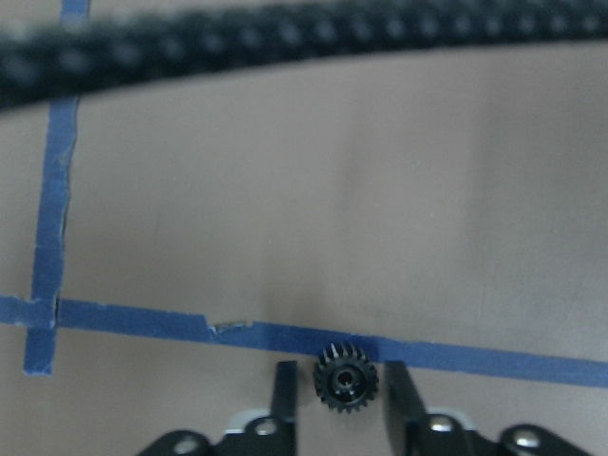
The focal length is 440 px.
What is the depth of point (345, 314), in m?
0.16
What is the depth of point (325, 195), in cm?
15.4
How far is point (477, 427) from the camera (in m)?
0.16
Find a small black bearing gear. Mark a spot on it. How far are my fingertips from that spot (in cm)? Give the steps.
Where the fingertips would meet: pixel (340, 387), depth ≈ 16.0 cm
Small black bearing gear: pixel (345, 374), depth ≈ 15.4 cm
Forward = object depth − fingertip depth = 15.4 − 16.0 = -0.6 cm
Right of the fingertips ≈ 0.1 cm
Down from the fingertips ≈ -0.7 cm
Distance = √(forward² + right² + down²) = √((-0.6)² + 0.1² + (-0.7)²) = 0.9 cm
